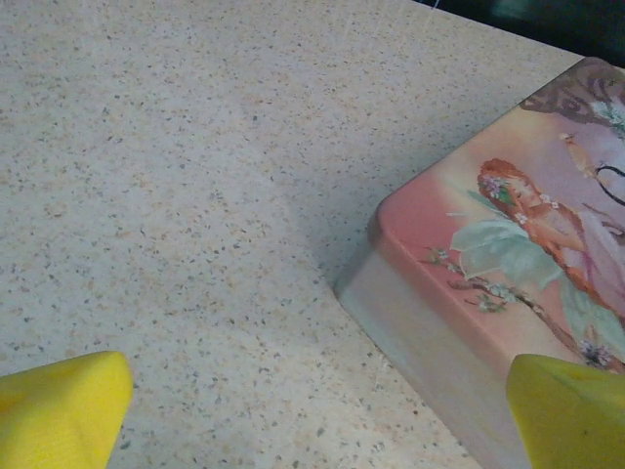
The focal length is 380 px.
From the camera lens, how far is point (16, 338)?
0.607 feet

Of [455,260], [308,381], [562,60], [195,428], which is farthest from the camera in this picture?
[562,60]

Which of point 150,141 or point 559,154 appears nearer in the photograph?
point 559,154

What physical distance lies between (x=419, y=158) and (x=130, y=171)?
212mm

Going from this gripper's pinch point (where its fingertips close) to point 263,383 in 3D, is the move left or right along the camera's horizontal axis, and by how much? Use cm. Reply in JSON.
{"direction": "left", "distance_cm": 2.7}

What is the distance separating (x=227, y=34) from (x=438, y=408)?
33.0 centimetres

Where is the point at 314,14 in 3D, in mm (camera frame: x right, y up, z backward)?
(2, 218, -375)

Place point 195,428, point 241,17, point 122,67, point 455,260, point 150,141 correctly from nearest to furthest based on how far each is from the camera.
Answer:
point 455,260, point 195,428, point 150,141, point 122,67, point 241,17

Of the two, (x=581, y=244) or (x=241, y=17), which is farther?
(x=241, y=17)

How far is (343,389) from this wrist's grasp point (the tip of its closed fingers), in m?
0.12

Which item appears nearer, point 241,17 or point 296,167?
point 296,167

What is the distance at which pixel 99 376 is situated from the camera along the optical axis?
8.2cm

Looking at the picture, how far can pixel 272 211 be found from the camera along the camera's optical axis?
0.824 ft

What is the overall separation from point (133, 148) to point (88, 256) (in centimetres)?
8.2

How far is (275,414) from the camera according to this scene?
0.19 m

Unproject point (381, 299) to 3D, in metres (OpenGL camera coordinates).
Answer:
(0.034, -0.032, -0.187)

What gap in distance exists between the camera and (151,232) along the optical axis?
227 mm

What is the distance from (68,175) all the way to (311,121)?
0.17 m

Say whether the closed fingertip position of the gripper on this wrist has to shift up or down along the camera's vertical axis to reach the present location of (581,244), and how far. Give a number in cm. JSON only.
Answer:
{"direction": "up", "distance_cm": 2.9}

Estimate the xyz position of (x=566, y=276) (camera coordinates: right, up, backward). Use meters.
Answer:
(0.110, -0.018, -0.163)

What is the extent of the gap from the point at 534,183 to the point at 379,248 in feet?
0.30

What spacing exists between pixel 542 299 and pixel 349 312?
4.05 inches

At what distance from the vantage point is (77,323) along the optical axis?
0.19m

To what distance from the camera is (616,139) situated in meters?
0.22

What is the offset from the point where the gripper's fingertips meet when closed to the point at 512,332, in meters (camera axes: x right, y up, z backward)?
(0.076, -0.004, -0.052)

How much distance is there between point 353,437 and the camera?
19.4cm

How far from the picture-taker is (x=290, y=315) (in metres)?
0.22
